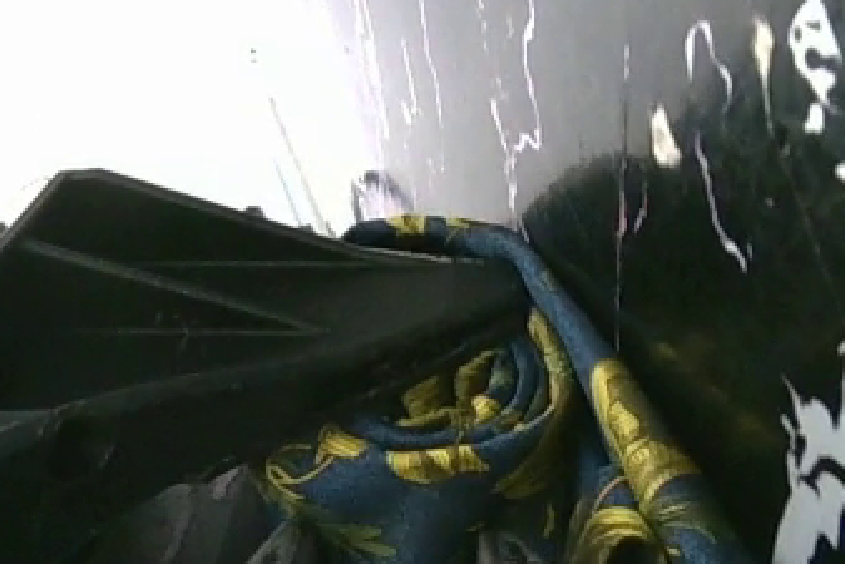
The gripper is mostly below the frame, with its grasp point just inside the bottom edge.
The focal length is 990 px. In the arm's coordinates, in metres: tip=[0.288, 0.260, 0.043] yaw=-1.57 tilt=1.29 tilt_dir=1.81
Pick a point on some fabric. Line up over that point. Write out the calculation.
Fabric: pixel (540, 447)
Where the gripper would land: (397, 537)
Offset right in the image: about -0.001 m
Offset up in the image: about 0.016 m
Image right, in the arm's axes = (cos(yaw), sin(yaw)) = (cos(-1.57), sin(-1.57)) = (0.001, -1.000)
Image up, in the arm's axes = (-sin(yaw), cos(yaw)) = (1.000, 0.001)
Move = offset right * image right + offset up * image up = -0.001 * (0.001, -1.000) + 0.016 * (1.000, 0.001) = (0.016, 0.001) m
New position = tip + move = (0.288, 0.260) + (0.016, 0.001) = (0.304, 0.261) m
Distance to move = sqrt(0.016^2 + 0.001^2) = 0.016 m
Lined up before the move (within 0.02 m)? 0.016 < 0.02, so yes
